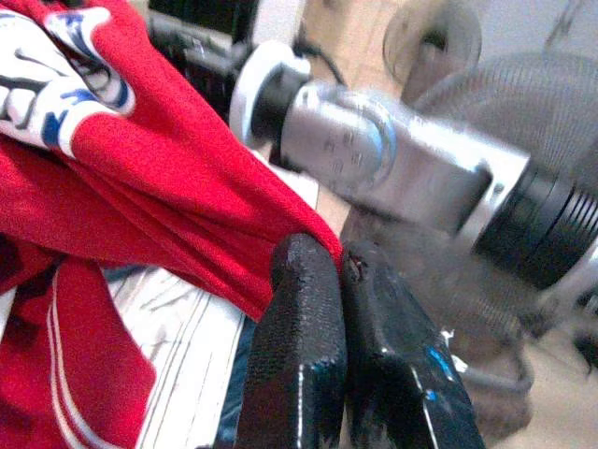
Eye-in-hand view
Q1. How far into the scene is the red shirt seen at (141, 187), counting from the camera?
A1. I'd say 11 cm.

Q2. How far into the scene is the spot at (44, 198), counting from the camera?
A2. I'd say 13 cm.

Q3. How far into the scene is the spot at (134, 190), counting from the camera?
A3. I'd say 11 cm.

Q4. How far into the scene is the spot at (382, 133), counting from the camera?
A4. I'd say 19 cm.

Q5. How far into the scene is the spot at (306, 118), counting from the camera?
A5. I'd say 20 cm.

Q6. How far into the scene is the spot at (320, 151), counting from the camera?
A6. I'd say 20 cm.

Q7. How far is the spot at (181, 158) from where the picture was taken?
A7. The spot at (181, 158) sits about 11 cm away.

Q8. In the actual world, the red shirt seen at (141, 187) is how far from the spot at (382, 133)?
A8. roughly 12 cm

